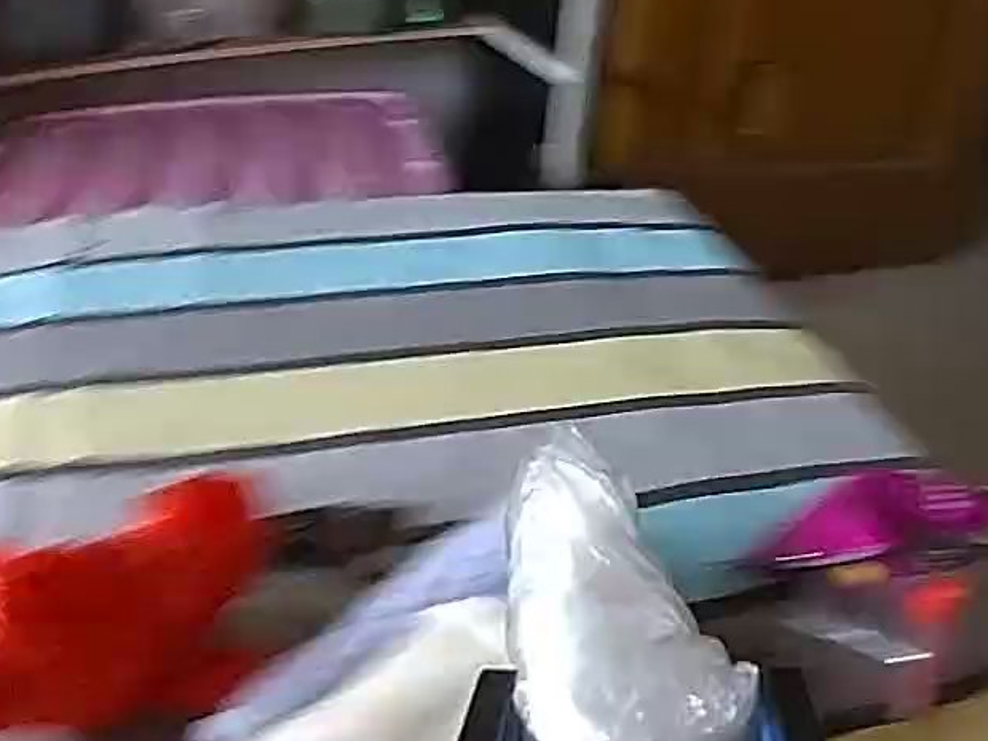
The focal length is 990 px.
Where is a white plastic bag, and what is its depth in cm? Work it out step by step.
Position in the image: (634, 711)
Endpoints: (522, 718), (755, 679)
Apparent span = sqrt((755 - 522)^2 + (718 - 679)^2) = 236 px
Real span ≈ 2.8 cm
Distance = focal length * real span / apparent span = 990 * 2.8 / 236 = 11.7 cm
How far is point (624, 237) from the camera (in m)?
0.48
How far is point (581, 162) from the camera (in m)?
1.18
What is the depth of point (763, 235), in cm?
152.4
